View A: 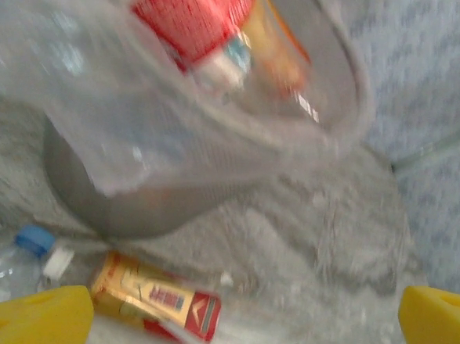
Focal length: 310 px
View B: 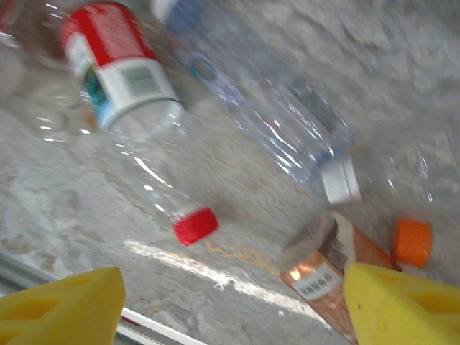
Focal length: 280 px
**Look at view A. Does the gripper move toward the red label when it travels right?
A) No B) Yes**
A

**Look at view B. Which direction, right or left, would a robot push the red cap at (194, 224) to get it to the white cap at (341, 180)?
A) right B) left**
A

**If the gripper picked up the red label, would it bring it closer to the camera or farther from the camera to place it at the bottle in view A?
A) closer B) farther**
B

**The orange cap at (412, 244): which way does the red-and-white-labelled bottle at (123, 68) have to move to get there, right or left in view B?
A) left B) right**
B

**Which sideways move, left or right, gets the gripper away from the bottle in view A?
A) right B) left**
A

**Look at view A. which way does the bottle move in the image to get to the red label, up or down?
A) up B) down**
A

